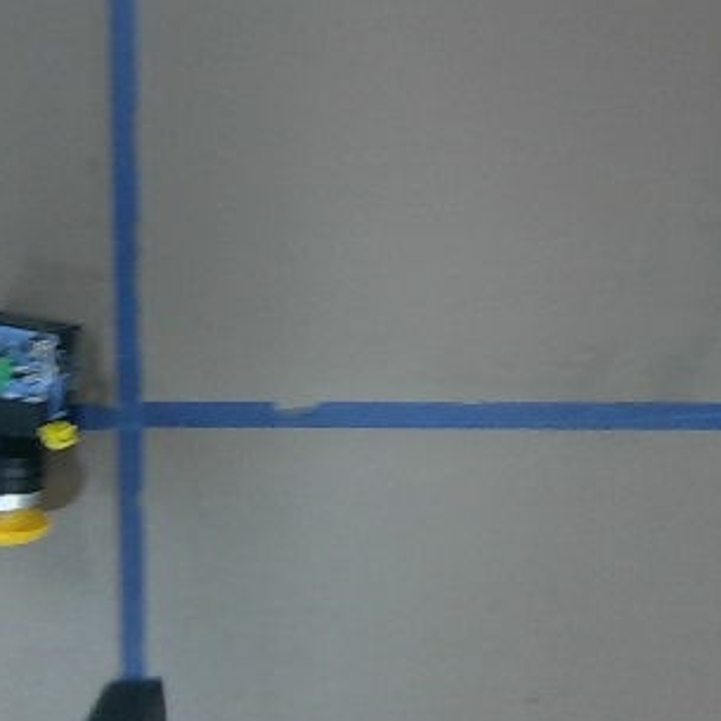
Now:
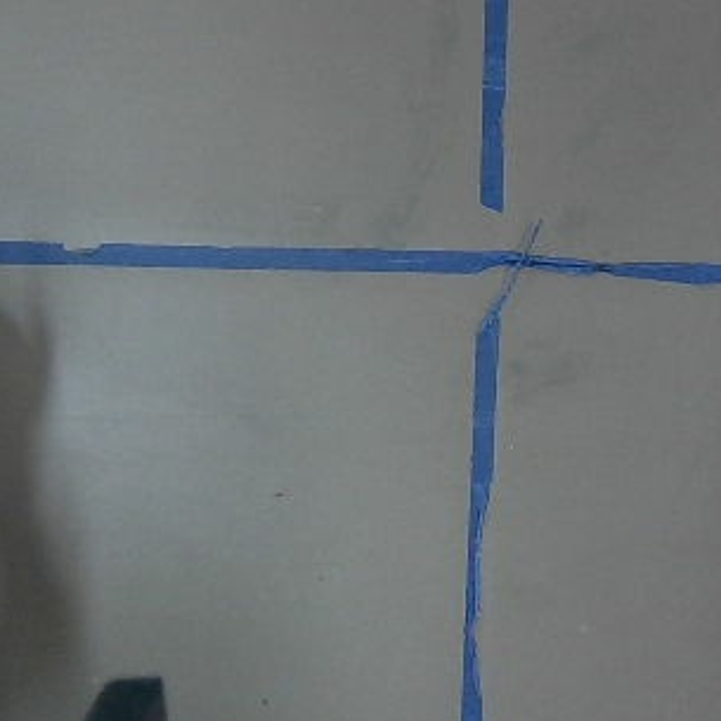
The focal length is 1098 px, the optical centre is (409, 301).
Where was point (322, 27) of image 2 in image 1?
[595, 132]
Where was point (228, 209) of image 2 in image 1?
[476, 357]
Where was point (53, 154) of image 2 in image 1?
[261, 295]
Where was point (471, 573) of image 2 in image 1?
out of view
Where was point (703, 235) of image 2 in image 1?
out of view
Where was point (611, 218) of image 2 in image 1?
out of view
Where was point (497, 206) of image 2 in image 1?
out of view
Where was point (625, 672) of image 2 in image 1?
out of view
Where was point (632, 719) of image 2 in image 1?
out of view
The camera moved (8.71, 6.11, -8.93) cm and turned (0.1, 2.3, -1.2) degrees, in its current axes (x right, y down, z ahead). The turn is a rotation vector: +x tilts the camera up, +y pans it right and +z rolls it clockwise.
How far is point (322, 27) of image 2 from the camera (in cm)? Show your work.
In image 1: (595, 132)
Lens distortion: small
Without the rotation = (595, 132) rotated by (-0.1, -2.3, 1.2) degrees = (553, 138)
Shift in x = 553 − 322 = 231 px
Pixels from centre = 553 − 409 = 144 px
Depth = (focal length × move right − pixels from centre × move ahead) ÷ shift = (1098 × 8.71 − 144 × (-8.93)) ÷ 231 = (9563.58 − (-1285.92)) ÷ 231 = 10849.5 ÷ 231 = 47.0 cm
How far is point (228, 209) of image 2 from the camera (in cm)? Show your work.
In image 1: (476, 357)
Lens distortion: small
Without the rotation = (476, 357) rotated by (-0.1, -2.3, 1.2) degrees = (431, 360)
Shift in x = 431 − 228 = 203 px
Pixels from centre = 431 − 409 = 22 px
Depth = (focal length × move right − pixels from centre × move ahead) ÷ shift = (1098 × 8.71 − 22 × (-8.93)) ÷ 203 = (9563.58 − (-196.46)) ÷ 203 = 9760.04 ÷ 203 = 48.1 cm
